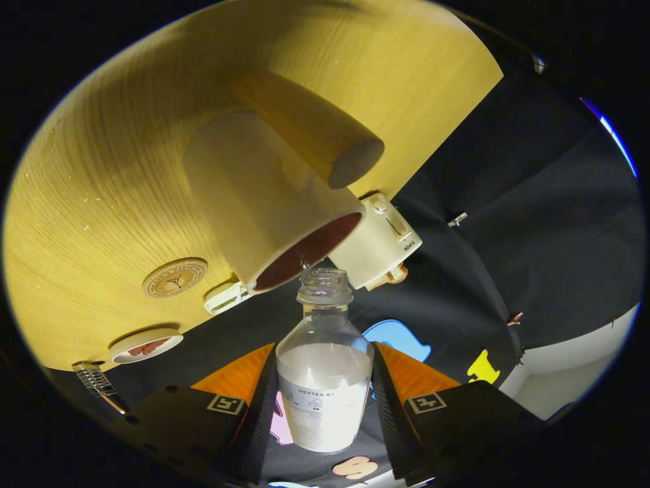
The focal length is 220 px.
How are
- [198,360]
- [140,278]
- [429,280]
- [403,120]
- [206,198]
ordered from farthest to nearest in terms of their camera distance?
[429,280] → [198,360] → [403,120] → [140,278] → [206,198]

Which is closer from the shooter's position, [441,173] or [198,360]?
[198,360]

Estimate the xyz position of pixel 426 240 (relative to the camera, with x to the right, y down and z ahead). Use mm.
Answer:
(486, -20, 983)

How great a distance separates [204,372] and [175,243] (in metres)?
0.59

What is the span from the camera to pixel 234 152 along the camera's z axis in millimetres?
95

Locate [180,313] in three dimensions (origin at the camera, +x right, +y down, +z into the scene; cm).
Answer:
(-25.3, 13.5, 30.9)

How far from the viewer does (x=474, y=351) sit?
2.523 ft

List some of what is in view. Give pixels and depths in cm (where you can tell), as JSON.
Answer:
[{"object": "round coaster", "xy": [174, 276], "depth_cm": 20.7}, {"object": "cup", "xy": [269, 202], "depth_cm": 8.3}, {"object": "bottle", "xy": [323, 379], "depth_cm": 9.4}, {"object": "cylinder", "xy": [309, 129], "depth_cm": 5.6}, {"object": "white toaster", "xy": [378, 246], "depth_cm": 41.8}, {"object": "wooden desk", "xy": [113, 175]}]

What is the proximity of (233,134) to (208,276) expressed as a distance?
0.25m

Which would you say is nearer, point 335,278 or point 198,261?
point 335,278

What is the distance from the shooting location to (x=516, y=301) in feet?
3.07

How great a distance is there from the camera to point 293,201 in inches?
3.25

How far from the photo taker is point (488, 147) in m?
0.73

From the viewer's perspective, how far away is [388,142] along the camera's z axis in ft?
1.06

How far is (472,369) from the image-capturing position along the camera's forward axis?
2.362 feet

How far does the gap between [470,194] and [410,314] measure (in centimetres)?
74.9

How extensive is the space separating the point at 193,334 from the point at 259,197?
2.246 feet

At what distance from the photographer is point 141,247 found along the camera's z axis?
149mm
